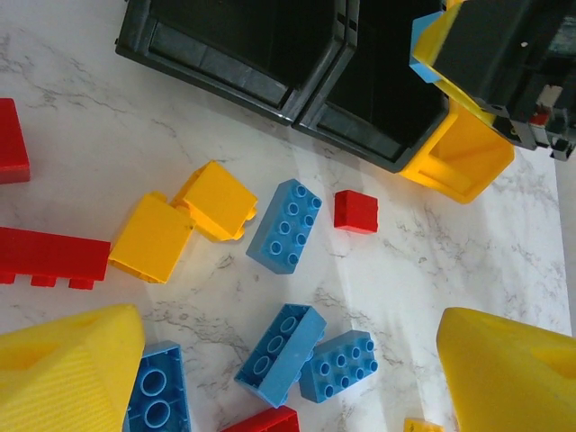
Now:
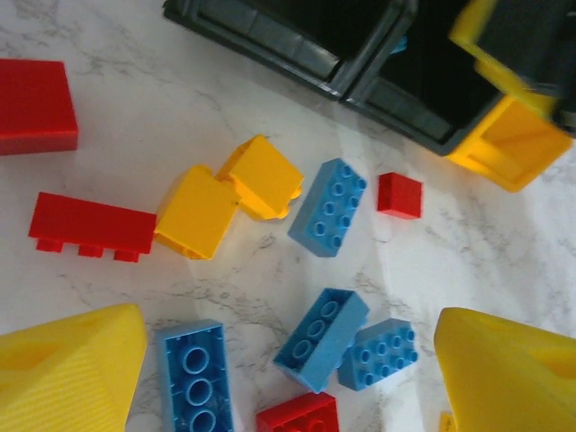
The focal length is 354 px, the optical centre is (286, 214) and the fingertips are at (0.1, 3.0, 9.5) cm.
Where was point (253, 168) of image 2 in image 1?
[206, 193]
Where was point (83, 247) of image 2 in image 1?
[36, 277]
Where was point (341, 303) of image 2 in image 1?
[299, 318]
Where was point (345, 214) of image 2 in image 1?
[300, 232]
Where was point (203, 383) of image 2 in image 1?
[162, 405]
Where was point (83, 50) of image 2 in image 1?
[36, 84]
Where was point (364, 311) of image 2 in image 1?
[322, 325]
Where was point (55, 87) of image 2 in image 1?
[3, 124]
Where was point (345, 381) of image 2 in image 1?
[306, 394]
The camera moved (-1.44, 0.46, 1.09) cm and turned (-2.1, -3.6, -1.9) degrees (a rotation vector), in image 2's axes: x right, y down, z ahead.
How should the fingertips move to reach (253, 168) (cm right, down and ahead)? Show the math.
Same point in image 1: (206, 193)
Lens distortion: small
Corrected for the turn = (206, 193) rotated by (2.1, 3.6, 1.9) degrees = (230, 178)
Disparity in x = 230 - 253 = -23 px
Pixels from centre = 230 - 286 = -56 px
Depth = (focal length * move right - pixels from centre * move ahead) / disparity = (354 * (-1.44) - (-56) * 1.09) / (-23) = (-509.76 - (-61.04)) / (-23) = -448.72 / (-23) = 19.5 cm
Right of the camera = (x - centre x) * depth / focal length = (253 - 286) * 19.5 / 354 = -1.8 cm
Down from the camera = (y - centre y) * depth / focal length = (168 - 214) * 19.5 / 354 = -2.5 cm
Offset = (right, down, depth) - fingertips = (-1.8, -2.5, 19.5) - (0.1, 3.0, 9.5) = (-1.9, -5.5, 10.0) cm
Would closing now pinch that exact spot? no
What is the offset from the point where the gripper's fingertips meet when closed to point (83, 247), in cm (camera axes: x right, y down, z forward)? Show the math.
Same point in image 1: (36, 277)
Lens distortion: small, but the shift is too small to rely on once the turn is undone
Depth ≈ 15.8 cm
Right of the camera = (x - centre x) * depth / focal length = (83 - 286) * 15.8 / 354 = -9.1 cm
Down from the camera = (y - centre y) * depth / focal length = (247 - 214) * 15.8 / 354 = 1.5 cm
Offset = (right, down, depth) - fingertips = (-9.1, 1.5, 15.8) - (0.1, 3.0, 9.5) = (-9.2, -1.5, 6.3) cm
Would closing now pinch that exact spot? no
